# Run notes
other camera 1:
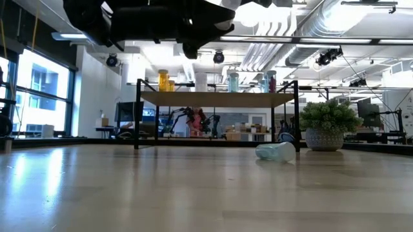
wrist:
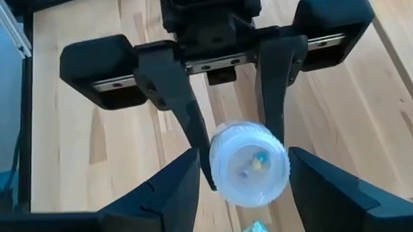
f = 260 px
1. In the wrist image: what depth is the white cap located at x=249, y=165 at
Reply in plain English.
The camera is 4.3 inches from the white cap located at x=249, y=165.
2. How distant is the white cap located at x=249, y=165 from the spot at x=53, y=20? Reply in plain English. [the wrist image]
Just about 23.0 inches.
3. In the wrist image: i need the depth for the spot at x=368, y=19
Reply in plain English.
About 5.9 inches from the camera.
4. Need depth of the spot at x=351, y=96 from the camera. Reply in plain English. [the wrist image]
Looks like 15.0 inches.
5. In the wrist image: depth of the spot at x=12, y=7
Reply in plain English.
I'd say 21.0 inches.
